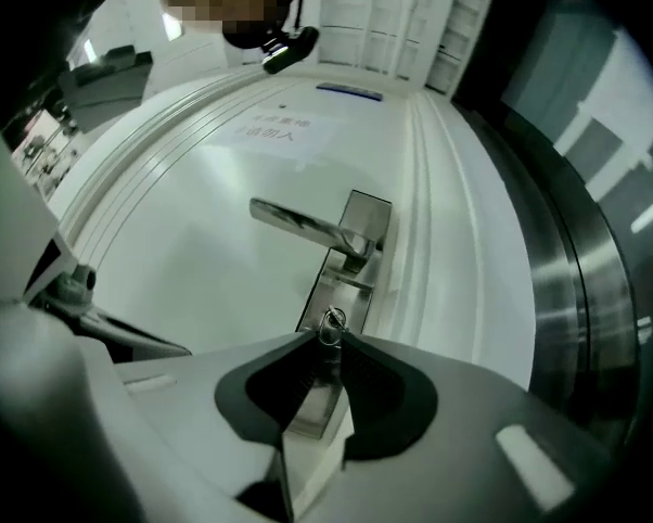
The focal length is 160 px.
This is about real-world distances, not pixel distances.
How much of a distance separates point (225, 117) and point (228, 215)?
1.451 ft

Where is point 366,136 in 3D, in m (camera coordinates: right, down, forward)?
(0.095, -0.305, 0.329)

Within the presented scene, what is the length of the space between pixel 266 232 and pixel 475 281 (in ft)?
0.89

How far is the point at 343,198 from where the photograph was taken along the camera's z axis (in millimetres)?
249

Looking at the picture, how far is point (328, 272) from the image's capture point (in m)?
0.19

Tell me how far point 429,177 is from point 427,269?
17.6 centimetres

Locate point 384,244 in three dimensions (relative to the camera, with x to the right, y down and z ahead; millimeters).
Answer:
(78, -22, 211)

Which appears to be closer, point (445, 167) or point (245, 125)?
point (445, 167)

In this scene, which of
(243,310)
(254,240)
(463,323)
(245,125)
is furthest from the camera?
(245,125)

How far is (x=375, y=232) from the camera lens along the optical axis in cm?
22.1

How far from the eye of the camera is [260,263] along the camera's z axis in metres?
0.20

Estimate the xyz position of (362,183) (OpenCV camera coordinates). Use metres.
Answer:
(0.063, -0.136, 0.263)

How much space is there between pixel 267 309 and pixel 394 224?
0.21m

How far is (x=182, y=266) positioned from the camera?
0.626ft

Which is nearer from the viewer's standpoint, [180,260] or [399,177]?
[180,260]

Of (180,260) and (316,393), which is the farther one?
(180,260)

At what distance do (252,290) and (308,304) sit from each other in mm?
71

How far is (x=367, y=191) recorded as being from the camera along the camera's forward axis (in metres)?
0.26

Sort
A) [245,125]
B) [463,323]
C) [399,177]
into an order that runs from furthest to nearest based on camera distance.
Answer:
[245,125]
[399,177]
[463,323]

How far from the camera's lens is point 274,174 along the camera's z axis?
0.26 m

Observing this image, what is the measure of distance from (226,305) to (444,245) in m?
0.28

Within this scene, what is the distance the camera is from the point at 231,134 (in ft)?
1.03

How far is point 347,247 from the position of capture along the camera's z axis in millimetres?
149
